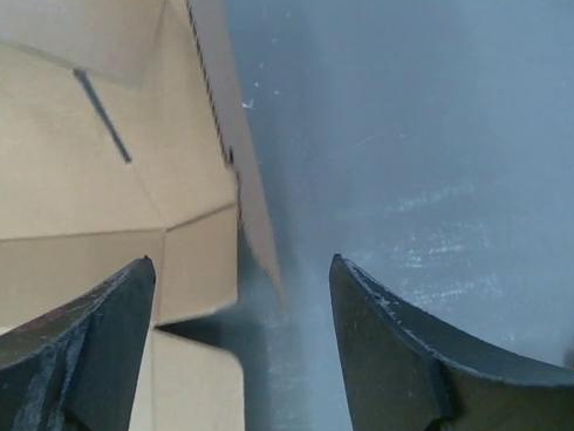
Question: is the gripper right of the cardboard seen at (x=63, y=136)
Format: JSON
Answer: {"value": true}

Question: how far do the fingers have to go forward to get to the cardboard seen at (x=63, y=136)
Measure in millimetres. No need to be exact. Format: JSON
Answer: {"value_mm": 84}

